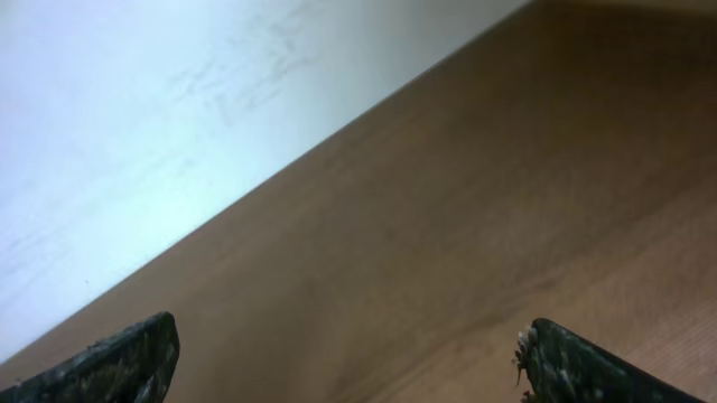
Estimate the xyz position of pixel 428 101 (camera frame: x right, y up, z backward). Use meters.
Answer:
(0.114, 0.154, -0.566)

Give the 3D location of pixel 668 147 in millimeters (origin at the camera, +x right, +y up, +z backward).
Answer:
(296, 50, -340)

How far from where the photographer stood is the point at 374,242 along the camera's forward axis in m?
0.42

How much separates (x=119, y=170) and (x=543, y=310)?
0.57 meters

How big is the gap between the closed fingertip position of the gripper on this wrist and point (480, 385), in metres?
0.23

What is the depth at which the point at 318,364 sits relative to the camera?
0.35m

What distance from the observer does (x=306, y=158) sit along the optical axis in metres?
0.61

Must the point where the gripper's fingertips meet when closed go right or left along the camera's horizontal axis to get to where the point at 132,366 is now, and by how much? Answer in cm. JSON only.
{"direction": "left", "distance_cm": 4.6}

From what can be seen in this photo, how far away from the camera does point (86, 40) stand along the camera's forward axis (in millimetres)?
441

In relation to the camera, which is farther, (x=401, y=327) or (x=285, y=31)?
(x=285, y=31)

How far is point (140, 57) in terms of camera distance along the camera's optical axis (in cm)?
47.0

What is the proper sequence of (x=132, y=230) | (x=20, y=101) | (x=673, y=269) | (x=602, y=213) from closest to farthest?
(x=673, y=269) → (x=602, y=213) → (x=20, y=101) → (x=132, y=230)

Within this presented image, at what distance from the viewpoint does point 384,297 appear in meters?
0.37

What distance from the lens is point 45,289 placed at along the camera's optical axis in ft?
1.89

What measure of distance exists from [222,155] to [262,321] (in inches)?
11.19

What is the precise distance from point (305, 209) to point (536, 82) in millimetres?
360

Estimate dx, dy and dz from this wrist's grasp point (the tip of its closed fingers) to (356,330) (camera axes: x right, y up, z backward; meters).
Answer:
(0.002, -0.093, -0.261)

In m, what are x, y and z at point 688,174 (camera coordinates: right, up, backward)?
(0.292, 0.023, -0.315)

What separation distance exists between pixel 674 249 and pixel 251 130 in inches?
20.76

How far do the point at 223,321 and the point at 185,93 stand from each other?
1.041 ft

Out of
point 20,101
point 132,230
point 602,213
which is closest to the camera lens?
point 602,213

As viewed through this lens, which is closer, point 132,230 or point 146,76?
point 146,76

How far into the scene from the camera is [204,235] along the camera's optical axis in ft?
1.94

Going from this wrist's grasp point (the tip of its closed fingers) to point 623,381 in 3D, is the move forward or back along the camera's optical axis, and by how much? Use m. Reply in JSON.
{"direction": "back", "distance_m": 0.032}

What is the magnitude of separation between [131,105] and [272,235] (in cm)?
26.2

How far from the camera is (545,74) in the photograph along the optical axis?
488 millimetres

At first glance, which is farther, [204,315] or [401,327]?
[204,315]
